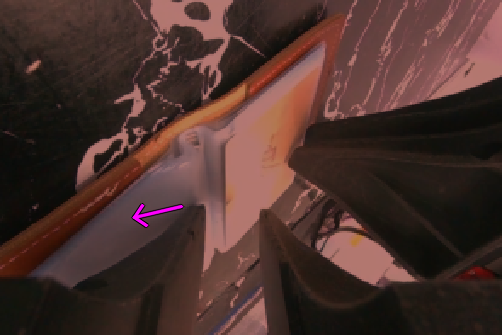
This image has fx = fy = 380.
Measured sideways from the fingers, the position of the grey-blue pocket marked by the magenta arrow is 3 centimetres to the left.
